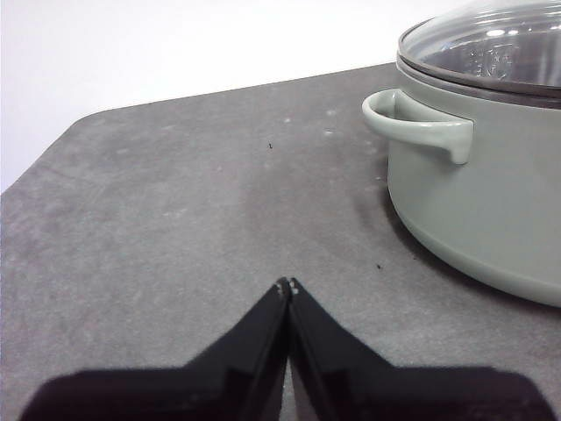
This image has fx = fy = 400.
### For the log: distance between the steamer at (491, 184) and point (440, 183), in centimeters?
3.3

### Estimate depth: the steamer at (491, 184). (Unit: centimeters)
21.4

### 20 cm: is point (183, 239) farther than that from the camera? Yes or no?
Yes.

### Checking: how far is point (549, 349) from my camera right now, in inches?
9.0

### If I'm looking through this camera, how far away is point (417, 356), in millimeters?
239

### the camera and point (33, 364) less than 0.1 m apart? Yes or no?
No.

